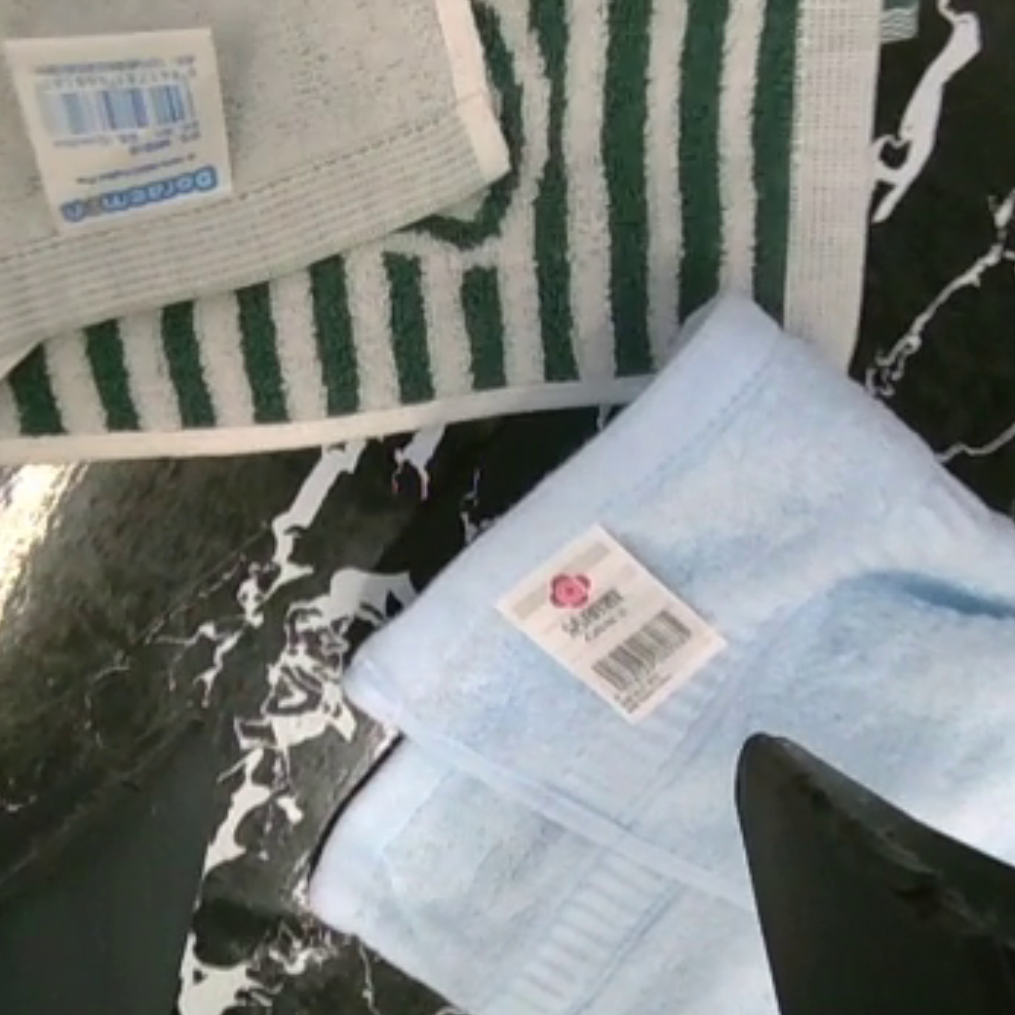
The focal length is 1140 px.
Is the cloth at [539, 855] nearer to the camera than the ribbed green-striped towel at [677, 51], or the other way round? Answer in a sentence. Between the ribbed green-striped towel at [677, 51] and the cloth at [539, 855], the lens is nearest to the ribbed green-striped towel.
I'm curious how wide the white label at [124, 112] is. No need to be exact. Answer in a sentence. Side to side, the width of the white label at [124, 112] is about 33 mm.
Depth estimate for the white label at [124, 112], please. No need to be exact. Answer in a sentence. Seen from the camera, the white label at [124, 112] lies at a depth of 203 mm.
